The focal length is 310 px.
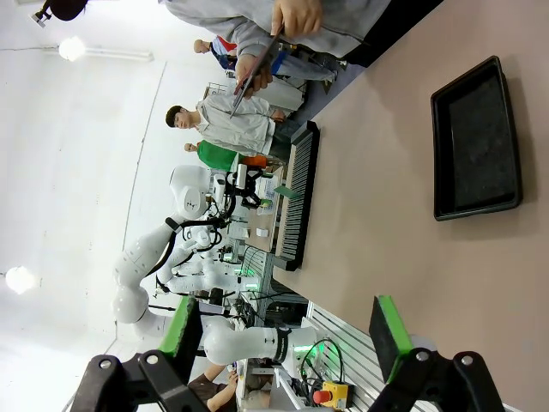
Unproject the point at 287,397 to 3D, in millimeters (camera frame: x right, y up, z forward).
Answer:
(44, -706, 1036)

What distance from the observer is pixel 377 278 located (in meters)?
0.53

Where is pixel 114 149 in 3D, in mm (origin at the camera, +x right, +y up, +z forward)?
(-2974, 1168, 5064)

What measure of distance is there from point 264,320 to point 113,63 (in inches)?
221.94

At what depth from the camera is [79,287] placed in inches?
188.54

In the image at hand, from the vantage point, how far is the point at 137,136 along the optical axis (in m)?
5.29

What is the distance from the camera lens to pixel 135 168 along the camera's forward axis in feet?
17.29

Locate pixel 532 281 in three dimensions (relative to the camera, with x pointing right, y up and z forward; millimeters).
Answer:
(259, -68, 229)

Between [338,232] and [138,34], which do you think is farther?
[138,34]

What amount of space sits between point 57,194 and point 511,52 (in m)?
5.99

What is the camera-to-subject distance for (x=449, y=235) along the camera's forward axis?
1.218 feet

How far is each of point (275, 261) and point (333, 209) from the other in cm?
37.1

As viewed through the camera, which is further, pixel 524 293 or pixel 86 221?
pixel 86 221

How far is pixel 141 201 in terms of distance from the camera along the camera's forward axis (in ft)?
17.48

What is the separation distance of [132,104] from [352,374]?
5.92 metres

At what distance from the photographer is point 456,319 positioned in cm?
32.4

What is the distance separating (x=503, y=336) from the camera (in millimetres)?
246

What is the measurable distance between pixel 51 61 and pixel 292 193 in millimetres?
6258

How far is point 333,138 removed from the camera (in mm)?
851

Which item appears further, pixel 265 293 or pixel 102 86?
pixel 102 86

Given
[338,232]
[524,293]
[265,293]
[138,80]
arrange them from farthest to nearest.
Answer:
[138,80]
[265,293]
[338,232]
[524,293]

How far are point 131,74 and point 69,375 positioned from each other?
537.1cm

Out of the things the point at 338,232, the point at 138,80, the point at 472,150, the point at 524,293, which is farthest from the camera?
the point at 138,80
